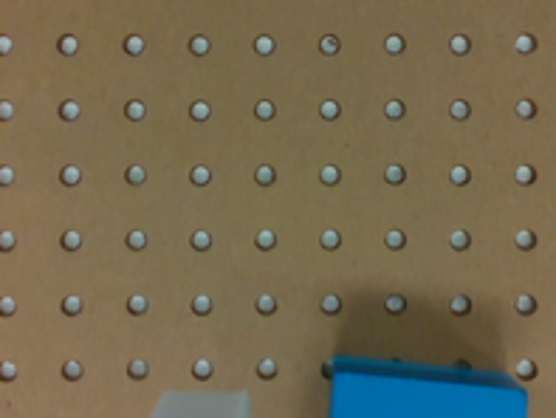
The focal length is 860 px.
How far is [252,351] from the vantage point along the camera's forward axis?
0.340 meters

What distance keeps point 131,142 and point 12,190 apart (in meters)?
0.049

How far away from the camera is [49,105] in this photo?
1.107ft

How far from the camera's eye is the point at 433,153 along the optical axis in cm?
33.5

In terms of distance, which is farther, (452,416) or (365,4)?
(365,4)

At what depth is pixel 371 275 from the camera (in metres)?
0.338

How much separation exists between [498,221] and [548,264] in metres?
0.026

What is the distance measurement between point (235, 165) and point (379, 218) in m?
0.060

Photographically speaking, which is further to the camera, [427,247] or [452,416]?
[427,247]

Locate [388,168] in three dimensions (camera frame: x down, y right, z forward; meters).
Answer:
(-0.016, 0.043, 0.336)

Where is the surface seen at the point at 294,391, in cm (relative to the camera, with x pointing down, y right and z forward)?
(7.1, 0.7, 34.0)

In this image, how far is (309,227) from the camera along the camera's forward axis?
0.337m

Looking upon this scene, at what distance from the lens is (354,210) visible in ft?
1.105

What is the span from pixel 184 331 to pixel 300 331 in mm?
45

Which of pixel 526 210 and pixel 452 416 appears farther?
pixel 526 210

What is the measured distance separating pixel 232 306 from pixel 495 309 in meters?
0.102

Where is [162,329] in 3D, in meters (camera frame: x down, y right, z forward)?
(0.047, -0.045, 0.340)

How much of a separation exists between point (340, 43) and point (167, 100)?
0.231 ft

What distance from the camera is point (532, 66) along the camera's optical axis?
1.094 ft

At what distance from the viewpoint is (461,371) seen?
13.06 inches

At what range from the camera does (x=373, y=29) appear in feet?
1.095
